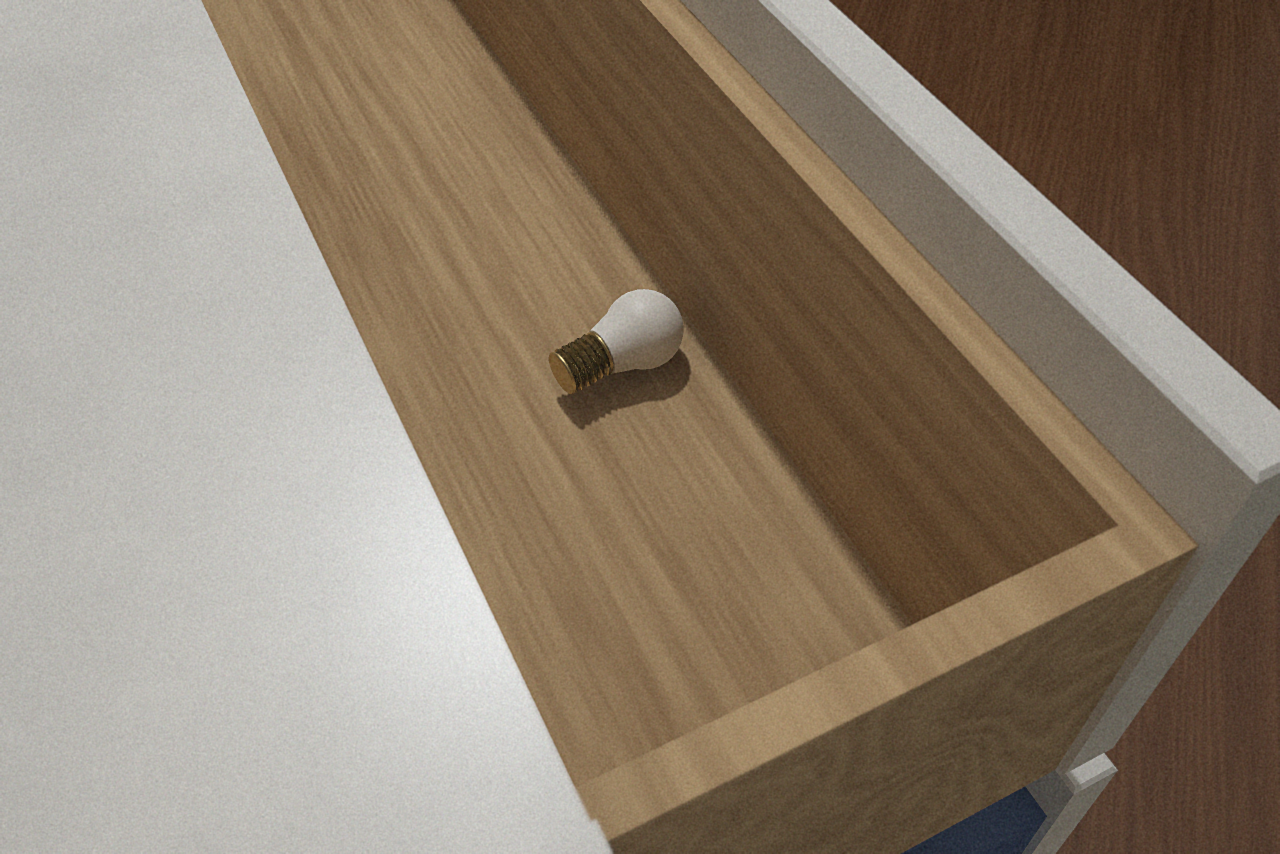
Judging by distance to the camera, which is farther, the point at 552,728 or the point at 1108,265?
the point at 552,728

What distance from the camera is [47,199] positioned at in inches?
6.57

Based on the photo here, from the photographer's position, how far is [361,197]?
1.129 feet

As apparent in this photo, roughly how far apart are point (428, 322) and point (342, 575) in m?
0.192

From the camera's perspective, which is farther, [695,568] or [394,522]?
[695,568]

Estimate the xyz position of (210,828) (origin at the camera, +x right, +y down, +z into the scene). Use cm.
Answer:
(-4.0, 3.8, 11.0)

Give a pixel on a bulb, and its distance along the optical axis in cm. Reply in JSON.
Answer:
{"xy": [621, 341], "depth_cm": 28.4}

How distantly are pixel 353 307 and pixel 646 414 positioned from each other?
8.8 cm

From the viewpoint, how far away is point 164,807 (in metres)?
0.111

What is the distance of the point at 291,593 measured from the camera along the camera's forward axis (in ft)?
0.411

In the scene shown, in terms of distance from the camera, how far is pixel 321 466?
5.35 inches

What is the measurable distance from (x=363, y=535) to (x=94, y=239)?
6.6cm

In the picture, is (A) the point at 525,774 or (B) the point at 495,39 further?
(B) the point at 495,39

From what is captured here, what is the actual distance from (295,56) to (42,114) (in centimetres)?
22.5

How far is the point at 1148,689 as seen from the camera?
212 millimetres

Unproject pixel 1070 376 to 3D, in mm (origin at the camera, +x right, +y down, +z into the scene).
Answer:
(67, -8, 183)

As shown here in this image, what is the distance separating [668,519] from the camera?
270mm

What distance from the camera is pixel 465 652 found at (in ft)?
0.395
